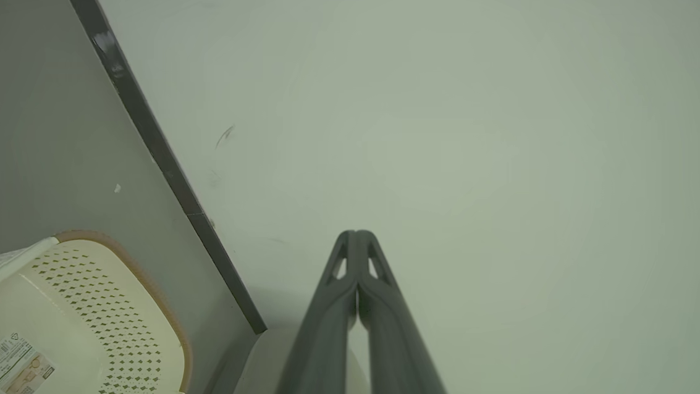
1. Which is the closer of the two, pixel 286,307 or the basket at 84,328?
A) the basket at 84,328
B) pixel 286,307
A
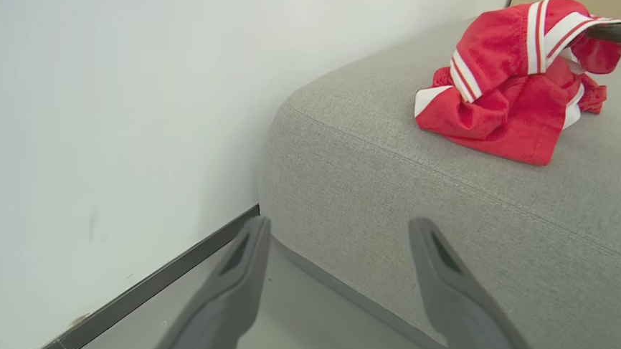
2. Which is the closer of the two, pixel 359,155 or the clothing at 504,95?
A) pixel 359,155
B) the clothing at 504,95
B
